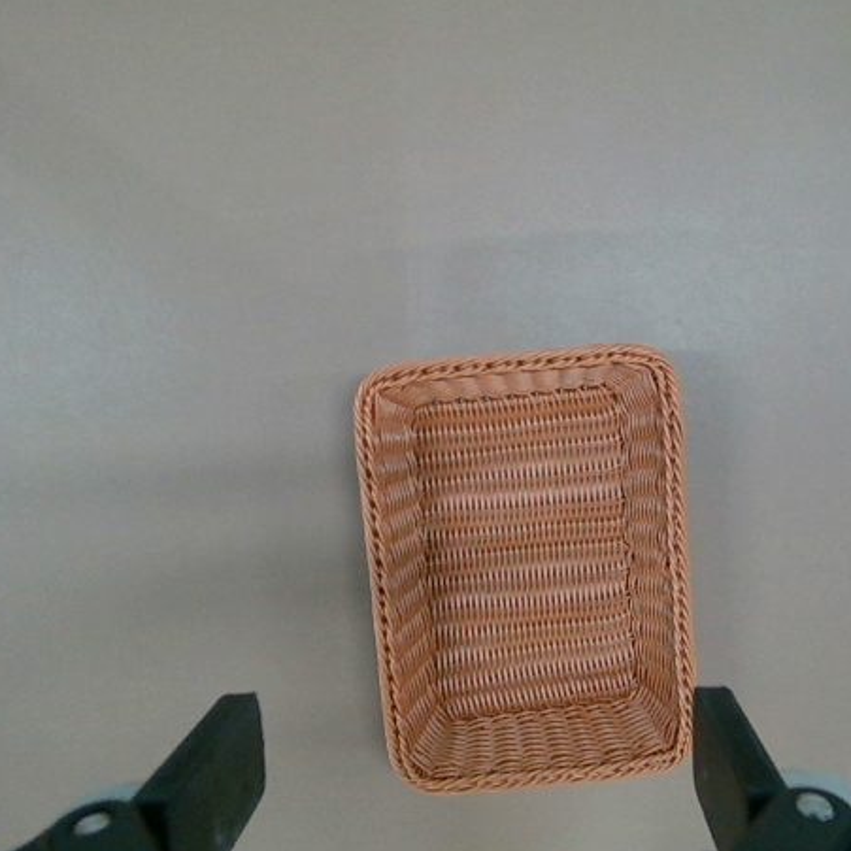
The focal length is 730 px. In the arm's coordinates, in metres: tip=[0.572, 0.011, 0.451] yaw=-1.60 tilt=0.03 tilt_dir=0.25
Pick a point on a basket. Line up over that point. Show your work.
Basket: at (519, 476)
Spot straight below the gripper: (514, 464)
Gap right in the image ~ 0.003 m
Gap up in the image ~ -0.010 m
Image right, in the arm's axes = (cos(yaw), sin(yaw)) = (cos(-1.60), sin(-1.60)) = (-0.029, -1.000)
Image up, in the arm's axes = (-sin(yaw), cos(yaw)) = (1.000, -0.029)
Move = gap right * image right + gap up * image up = 0.003 * (-0.029, -1.000) + (-0.010) * (1.000, -0.029) = (-0.010, -0.003) m
New position = tip + move = (0.572, 0.011) + (-0.010, -0.003) = (0.562, 0.008) m
Distance to move = sqrt((-0.010)**2 + (-0.003)**2) = 0.010 m
Lined up before the move (within 0.02 m)? 0.010 < 0.02, so yes
